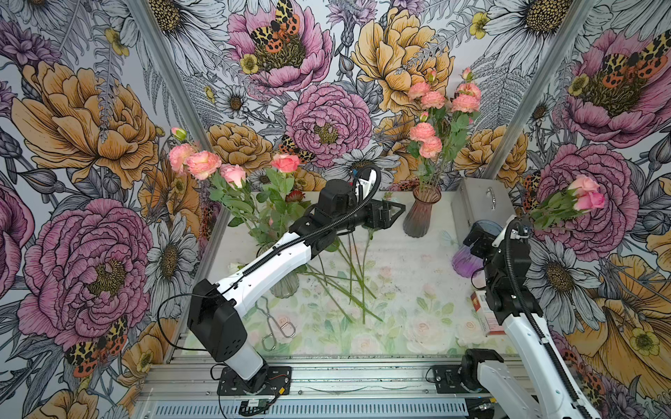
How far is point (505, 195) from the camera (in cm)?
102.8
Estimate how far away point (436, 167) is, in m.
1.166
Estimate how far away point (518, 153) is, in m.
1.014
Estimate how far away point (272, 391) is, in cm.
73.2
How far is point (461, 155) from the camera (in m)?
1.122
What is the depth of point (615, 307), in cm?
66.0
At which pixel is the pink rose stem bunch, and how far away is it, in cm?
(226, 181), 66.5 cm
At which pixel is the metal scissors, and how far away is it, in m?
(268, 343), 0.825 m
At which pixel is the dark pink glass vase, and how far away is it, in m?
(415, 223), 1.026 m
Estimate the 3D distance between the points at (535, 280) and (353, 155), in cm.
81.6
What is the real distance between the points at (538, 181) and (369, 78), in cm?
67.7
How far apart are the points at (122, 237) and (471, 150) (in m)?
1.226
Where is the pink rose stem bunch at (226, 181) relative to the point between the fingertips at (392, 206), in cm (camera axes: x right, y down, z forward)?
-42.4, -6.0, -4.9
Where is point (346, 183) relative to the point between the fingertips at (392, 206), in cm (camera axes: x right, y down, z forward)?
-12.5, -4.5, -13.2
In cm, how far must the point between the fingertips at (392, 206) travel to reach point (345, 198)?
19.3
